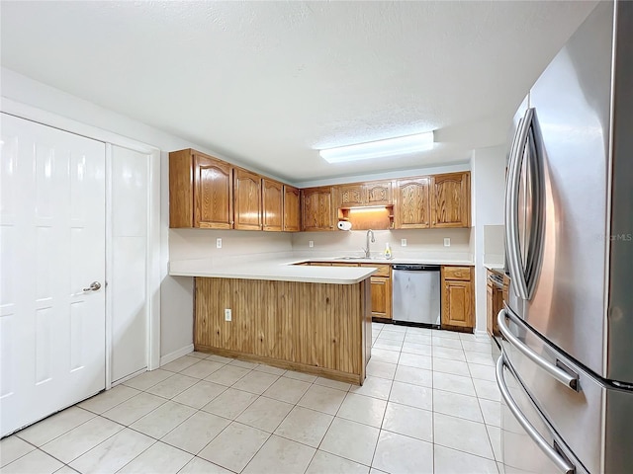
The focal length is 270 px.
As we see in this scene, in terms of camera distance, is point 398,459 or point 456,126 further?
point 456,126

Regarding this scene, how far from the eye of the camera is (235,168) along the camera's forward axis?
331 cm

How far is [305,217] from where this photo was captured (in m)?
5.00

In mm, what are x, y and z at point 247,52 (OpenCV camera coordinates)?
(-407, -1092, 1604)

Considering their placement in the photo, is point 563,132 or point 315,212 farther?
point 315,212

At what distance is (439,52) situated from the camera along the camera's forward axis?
1.62 metres

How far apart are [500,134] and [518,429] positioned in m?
2.90

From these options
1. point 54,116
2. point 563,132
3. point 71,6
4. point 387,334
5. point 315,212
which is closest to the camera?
point 563,132

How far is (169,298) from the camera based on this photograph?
2.82 metres

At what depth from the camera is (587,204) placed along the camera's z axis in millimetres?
682

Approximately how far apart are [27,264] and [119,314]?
78 centimetres

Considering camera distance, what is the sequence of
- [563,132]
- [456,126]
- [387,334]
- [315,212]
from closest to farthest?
[563,132]
[456,126]
[387,334]
[315,212]

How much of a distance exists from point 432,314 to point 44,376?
3977 mm

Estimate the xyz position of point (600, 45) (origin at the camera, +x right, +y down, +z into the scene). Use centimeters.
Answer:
(67, -45, 64)

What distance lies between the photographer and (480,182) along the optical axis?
11.4ft

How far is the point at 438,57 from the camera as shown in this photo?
1667 mm

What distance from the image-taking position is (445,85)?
197 cm

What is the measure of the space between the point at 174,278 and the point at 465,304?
3.57m

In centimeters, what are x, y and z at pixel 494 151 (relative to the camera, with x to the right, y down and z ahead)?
(222, -107, 338)

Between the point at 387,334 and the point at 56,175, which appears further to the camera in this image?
the point at 387,334

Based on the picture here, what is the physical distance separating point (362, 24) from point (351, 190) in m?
3.23

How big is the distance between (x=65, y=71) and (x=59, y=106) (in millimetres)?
359

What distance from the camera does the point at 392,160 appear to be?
3816mm
